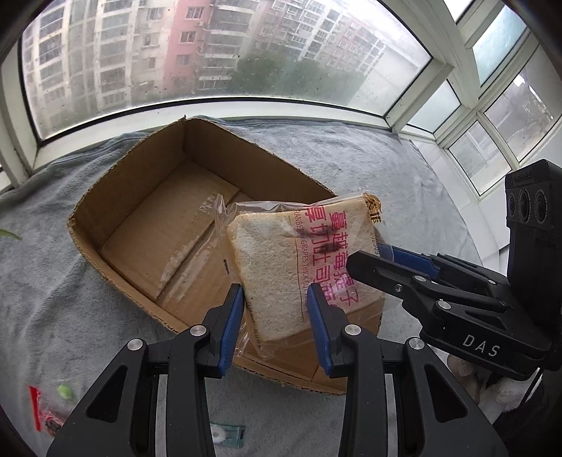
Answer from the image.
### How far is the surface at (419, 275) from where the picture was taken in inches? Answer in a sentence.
I'd say 3.9 in.

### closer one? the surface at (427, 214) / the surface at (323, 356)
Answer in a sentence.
I'd say the surface at (323, 356).

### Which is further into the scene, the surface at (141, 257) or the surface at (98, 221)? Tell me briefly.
Probably the surface at (141, 257).

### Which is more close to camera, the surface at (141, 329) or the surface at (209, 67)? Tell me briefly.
The surface at (141, 329), by the look of it.

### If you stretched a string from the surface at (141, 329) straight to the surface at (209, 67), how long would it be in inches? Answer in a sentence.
My estimate is 13.0 in.

